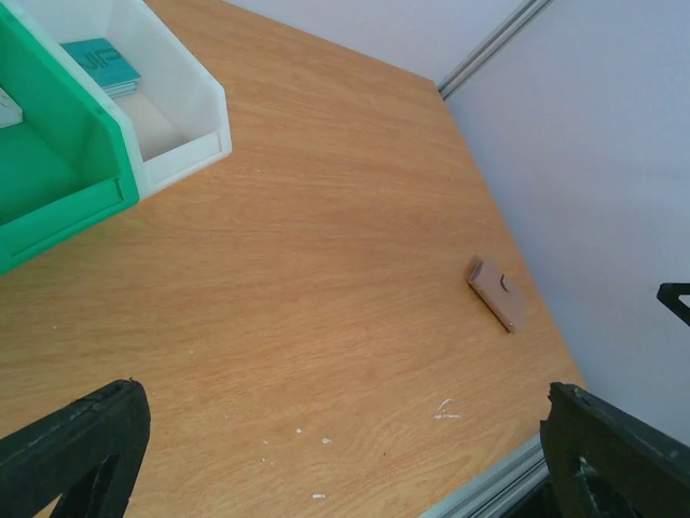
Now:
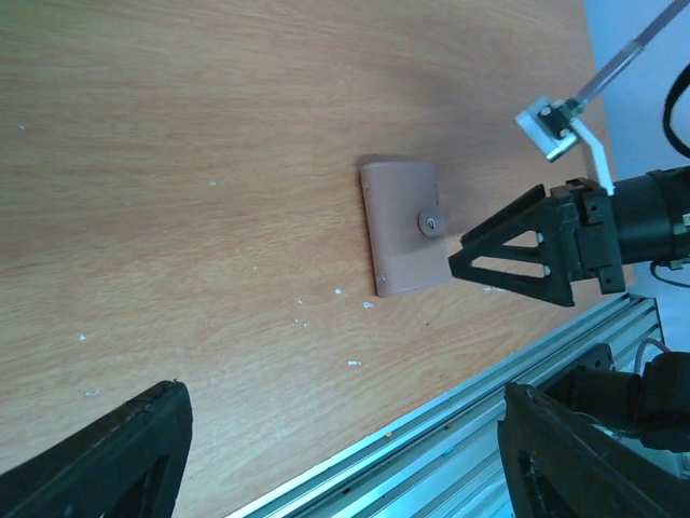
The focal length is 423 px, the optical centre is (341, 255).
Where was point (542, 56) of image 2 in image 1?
[455, 220]
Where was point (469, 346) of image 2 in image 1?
[429, 473]
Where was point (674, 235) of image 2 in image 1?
moved
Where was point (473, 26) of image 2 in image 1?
[392, 208]
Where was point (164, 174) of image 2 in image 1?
[154, 349]
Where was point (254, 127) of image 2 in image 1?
[223, 306]
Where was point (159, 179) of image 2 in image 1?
[150, 353]
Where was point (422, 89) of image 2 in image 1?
[355, 259]
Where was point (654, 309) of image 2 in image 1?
hidden
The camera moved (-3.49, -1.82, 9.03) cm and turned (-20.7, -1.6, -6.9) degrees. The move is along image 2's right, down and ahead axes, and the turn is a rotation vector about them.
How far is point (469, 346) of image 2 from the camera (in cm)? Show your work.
Match in image 1: (429, 473)
Lens distortion: small
With the camera's turn undone = (429, 473) rotated by (20.7, 1.6, 6.9) degrees = (416, 313)
Shift in x = 416 − 469 = -53 px
Pixels from centre = 416 − 341 = 75 px
Depth = (focal length × move right − pixels from centre × move ahead) ÷ shift = (423 × (-3.49) − 75 × 9.03) ÷ (-53) = (-1476.27 − 677.25) ÷ (-53) = -2153.52 ÷ (-53) = 40.6 cm
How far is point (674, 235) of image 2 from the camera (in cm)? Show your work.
Match in image 1: it moved, so can't triangulate
Depth ≈ 25.1 cm
